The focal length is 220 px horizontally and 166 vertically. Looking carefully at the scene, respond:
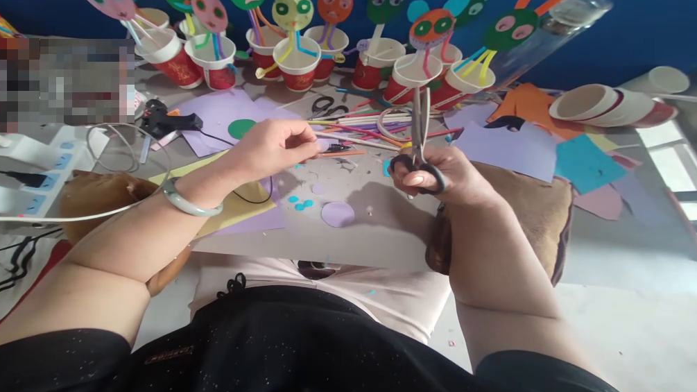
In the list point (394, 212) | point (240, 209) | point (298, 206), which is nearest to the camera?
point (240, 209)

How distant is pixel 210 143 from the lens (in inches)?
12.66

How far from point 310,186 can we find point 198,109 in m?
0.27

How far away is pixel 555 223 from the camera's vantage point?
39.4 cm

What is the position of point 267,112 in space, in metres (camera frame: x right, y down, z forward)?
(-0.145, -0.200, 0.371)

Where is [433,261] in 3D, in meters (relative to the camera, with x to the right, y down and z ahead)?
(0.112, 0.122, 0.354)

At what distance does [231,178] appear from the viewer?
18.8 cm

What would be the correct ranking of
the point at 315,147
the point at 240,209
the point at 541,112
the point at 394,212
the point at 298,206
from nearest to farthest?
the point at 315,147 → the point at 240,209 → the point at 298,206 → the point at 394,212 → the point at 541,112

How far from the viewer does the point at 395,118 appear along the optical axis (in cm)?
44.0

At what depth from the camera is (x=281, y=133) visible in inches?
8.33

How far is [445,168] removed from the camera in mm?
252

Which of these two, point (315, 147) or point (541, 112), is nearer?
point (315, 147)

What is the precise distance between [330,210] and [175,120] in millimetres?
317

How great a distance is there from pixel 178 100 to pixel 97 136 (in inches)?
6.04

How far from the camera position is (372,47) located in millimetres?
397

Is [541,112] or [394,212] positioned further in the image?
[541,112]

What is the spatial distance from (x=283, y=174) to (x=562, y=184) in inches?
16.45

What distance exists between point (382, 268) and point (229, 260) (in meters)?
0.33

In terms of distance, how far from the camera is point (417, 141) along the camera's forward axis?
0.21 metres

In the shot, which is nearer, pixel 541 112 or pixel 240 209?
pixel 240 209

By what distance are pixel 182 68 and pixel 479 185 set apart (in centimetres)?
46.7

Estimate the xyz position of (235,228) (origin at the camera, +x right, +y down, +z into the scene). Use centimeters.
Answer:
(-16.0, 6.3, 28.7)

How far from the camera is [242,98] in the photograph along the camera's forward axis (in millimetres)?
364
